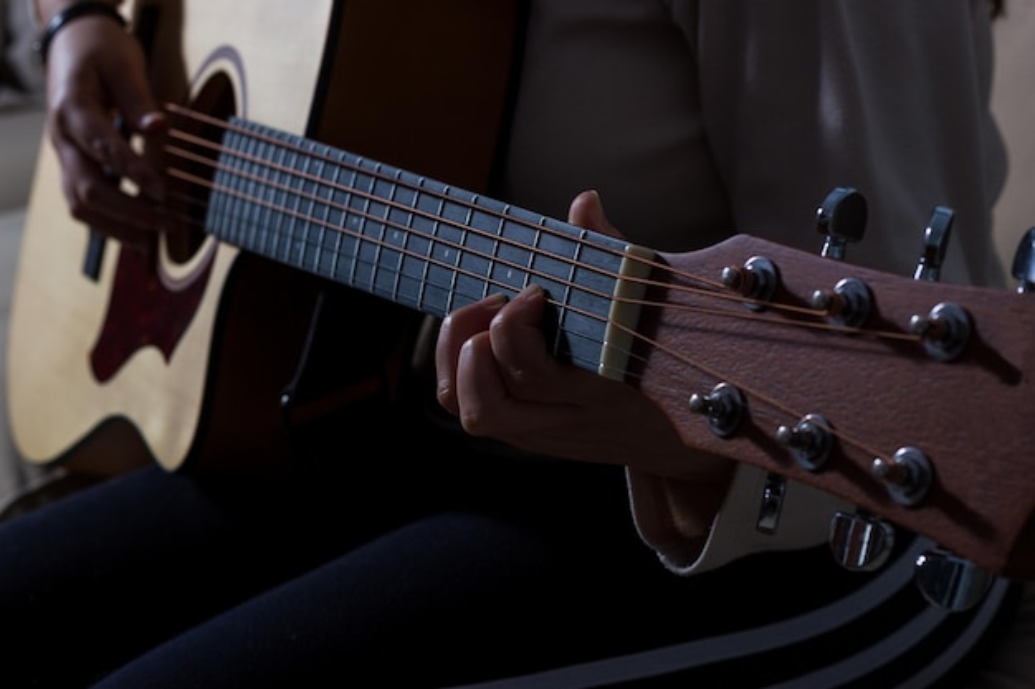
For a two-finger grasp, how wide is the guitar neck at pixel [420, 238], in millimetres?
Probably around 54 millimetres.
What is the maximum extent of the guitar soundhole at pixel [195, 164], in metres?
My estimate is 0.102 metres.
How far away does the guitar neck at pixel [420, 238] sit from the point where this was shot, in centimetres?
Close to 84.9 centimetres.
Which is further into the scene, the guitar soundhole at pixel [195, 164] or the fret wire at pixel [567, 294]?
The guitar soundhole, I'd say.
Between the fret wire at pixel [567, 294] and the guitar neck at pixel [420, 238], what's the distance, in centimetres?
About 10.0 centimetres.
